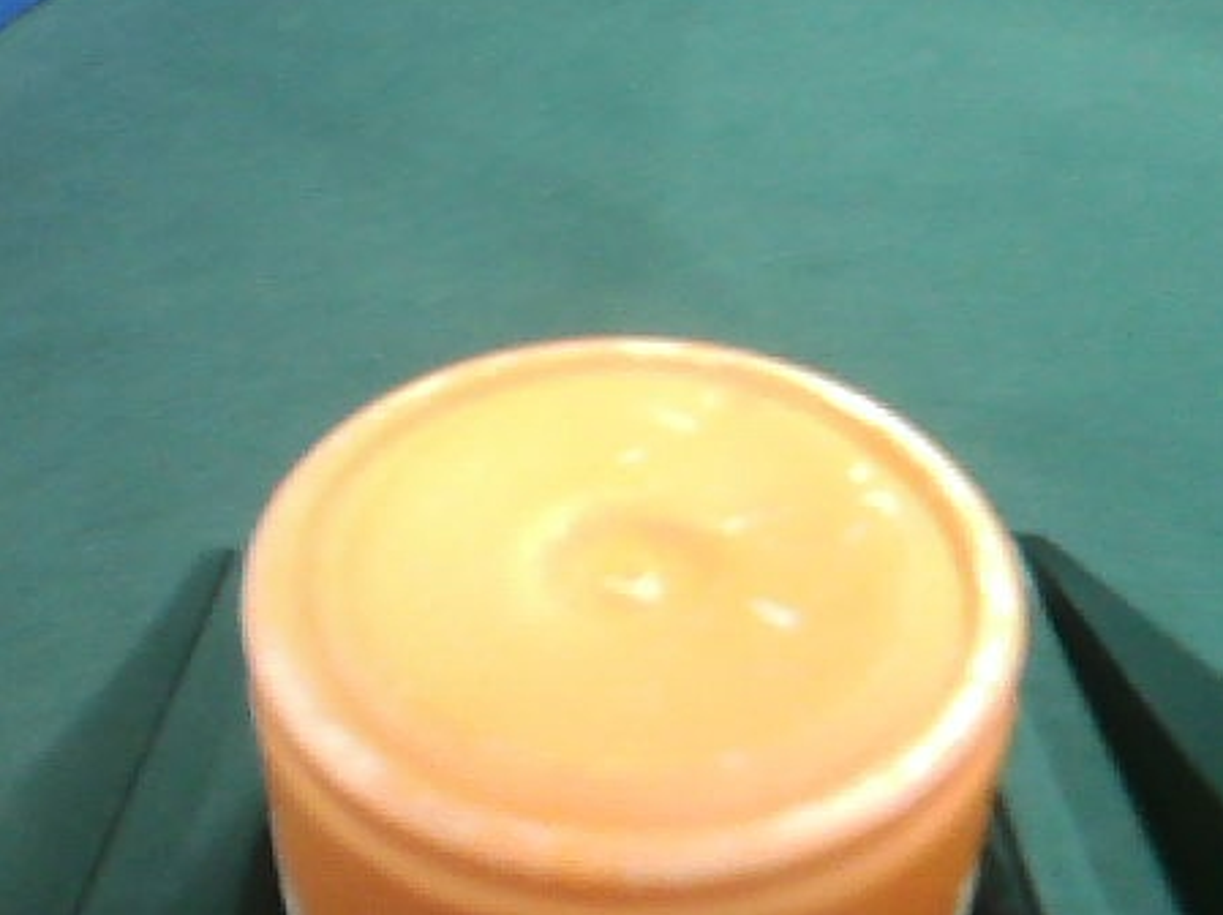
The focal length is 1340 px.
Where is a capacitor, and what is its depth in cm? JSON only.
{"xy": [633, 611], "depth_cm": 8.0}
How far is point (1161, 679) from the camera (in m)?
0.087
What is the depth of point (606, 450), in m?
0.092
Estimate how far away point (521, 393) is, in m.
0.096
